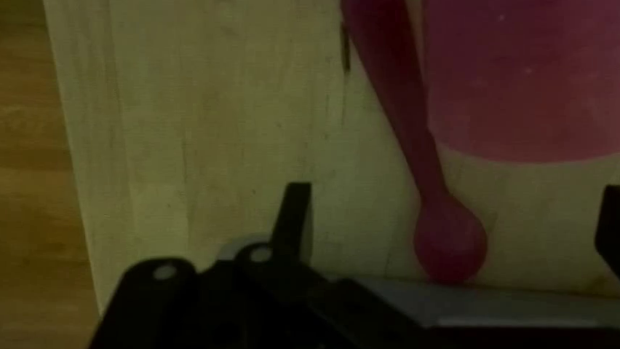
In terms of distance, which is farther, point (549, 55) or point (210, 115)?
point (210, 115)

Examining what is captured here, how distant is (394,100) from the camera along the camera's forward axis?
0.203 meters

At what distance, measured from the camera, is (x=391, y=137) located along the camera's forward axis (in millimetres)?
218

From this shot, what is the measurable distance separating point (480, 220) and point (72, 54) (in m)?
0.182

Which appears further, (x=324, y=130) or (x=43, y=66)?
(x=43, y=66)

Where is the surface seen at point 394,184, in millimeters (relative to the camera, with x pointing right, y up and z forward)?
(37, -4, 232)

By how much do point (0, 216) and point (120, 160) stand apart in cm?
136.6

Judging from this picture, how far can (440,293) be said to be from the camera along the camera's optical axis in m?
0.251

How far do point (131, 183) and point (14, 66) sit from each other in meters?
1.107

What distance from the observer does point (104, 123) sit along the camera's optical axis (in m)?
0.213

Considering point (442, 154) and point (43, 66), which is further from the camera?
point (43, 66)

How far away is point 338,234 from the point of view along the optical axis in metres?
0.248

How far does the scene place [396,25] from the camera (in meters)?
0.186

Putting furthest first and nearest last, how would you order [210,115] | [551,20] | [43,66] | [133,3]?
1. [43,66]
2. [210,115]
3. [133,3]
4. [551,20]

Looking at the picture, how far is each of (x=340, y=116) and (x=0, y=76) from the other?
1.190 metres

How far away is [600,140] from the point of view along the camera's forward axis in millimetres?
131

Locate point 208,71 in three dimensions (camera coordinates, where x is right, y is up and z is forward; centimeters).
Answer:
(-3.7, 3.9, 20.0)

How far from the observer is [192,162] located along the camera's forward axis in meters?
0.224

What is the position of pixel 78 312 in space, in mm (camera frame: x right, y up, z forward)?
(-649, -387, 1593)

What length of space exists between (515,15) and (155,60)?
129 mm

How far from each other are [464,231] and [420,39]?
0.092m

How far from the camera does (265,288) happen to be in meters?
0.106

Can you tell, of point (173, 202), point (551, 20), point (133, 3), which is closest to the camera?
point (551, 20)
